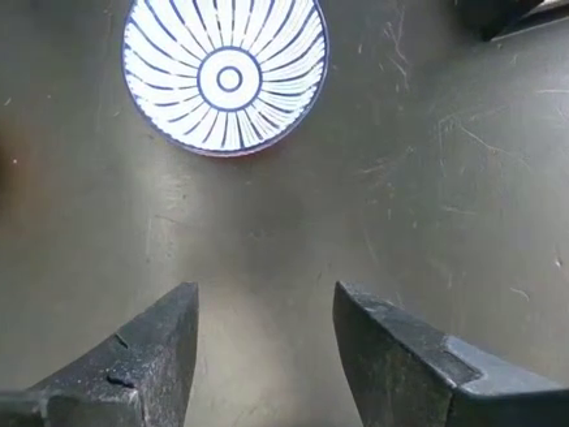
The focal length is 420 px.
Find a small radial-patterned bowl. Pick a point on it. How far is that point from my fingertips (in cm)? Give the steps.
Where the fingertips would meet: pixel (274, 306), depth ≈ 10.9 cm
Small radial-patterned bowl: pixel (225, 57), depth ≈ 28.9 cm
Ahead = object depth − fingertip depth = 28.9 − 10.9 = 18.0 cm
Right of the fingertips ≈ -1.6 cm
Down from the fingertips ≈ -13.9 cm
Distance = √(ahead² + right² + down²) = √(18.0² + (-1.6)² + (-13.9)²) = 22.8 cm
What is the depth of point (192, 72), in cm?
29.0
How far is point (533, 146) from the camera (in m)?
0.296
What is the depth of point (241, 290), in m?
0.302
